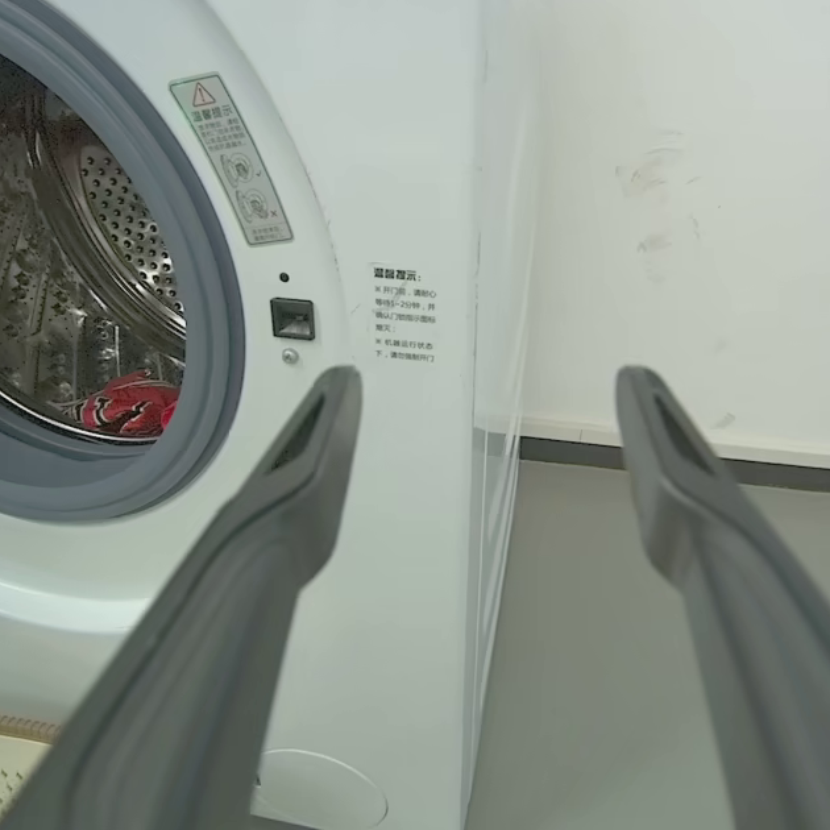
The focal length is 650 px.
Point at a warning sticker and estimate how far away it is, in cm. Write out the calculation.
Location: (203, 96)
Opposite edges: (193, 78), (276, 241)
Apparent size = √((276 - 193)² + (241 - 78)²) = 183 px
Actual size ≈ 8.3 cm
Distance from the camera = focal length × actual size / apparent size = 650 × 8.3 / 183 = 29.5 cm
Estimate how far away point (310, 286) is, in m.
0.337
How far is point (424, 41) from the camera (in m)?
0.261
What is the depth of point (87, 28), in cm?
29.7
